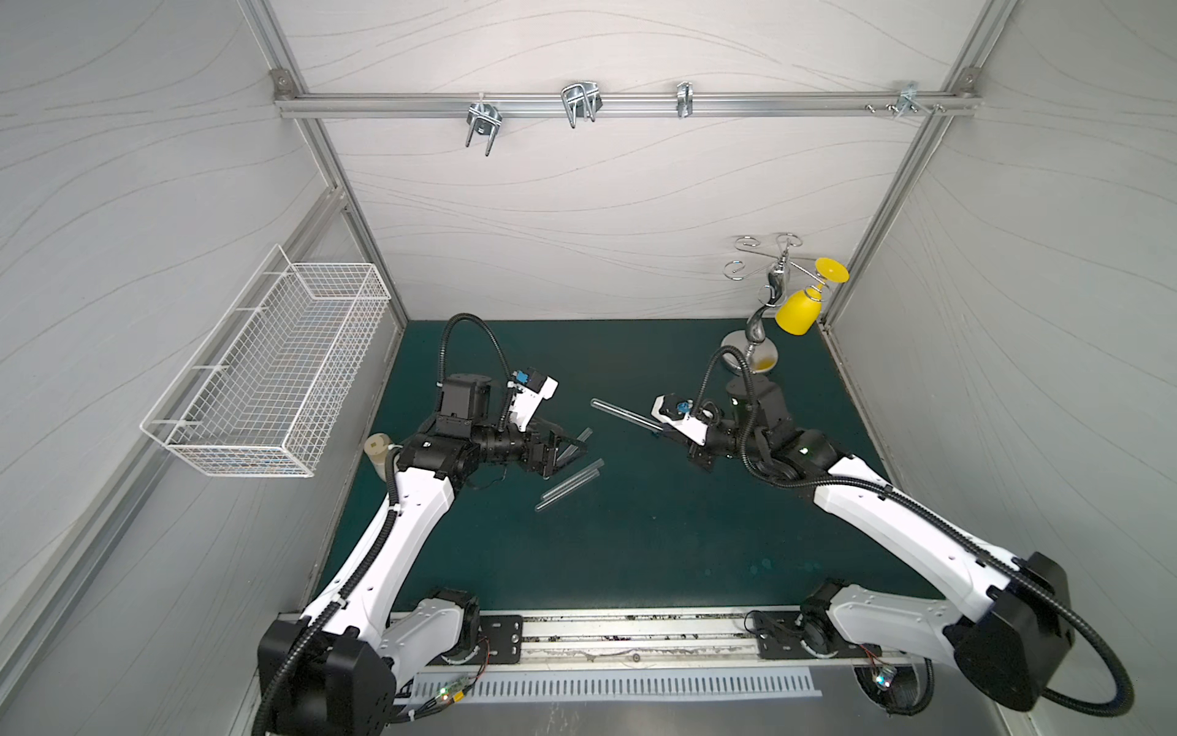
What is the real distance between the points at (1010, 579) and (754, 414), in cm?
27.8
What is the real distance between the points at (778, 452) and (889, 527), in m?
0.139
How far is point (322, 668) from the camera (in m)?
0.420
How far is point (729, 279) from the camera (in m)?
0.943
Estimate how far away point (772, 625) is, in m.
0.758
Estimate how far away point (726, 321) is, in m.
1.271
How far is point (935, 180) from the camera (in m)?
0.906
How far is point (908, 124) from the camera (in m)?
0.890
